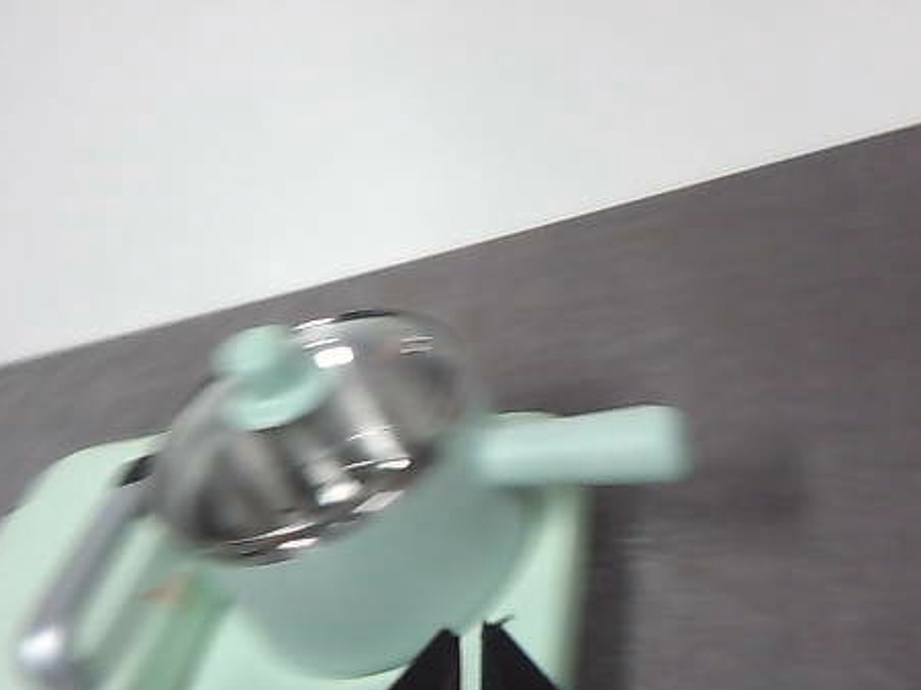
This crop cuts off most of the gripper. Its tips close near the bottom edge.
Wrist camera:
How much do the fingers need to go left or right to get in line with the chrome handle, in cm? No need to be exact. Answer: 18 to the left
Hey, is the lid within 10 cm of your fingertips right now? (yes/no) Answer: No
How far must you still advance to be level with the chrome handle, in cm? No need to be exact. Just the number. Answer: 23
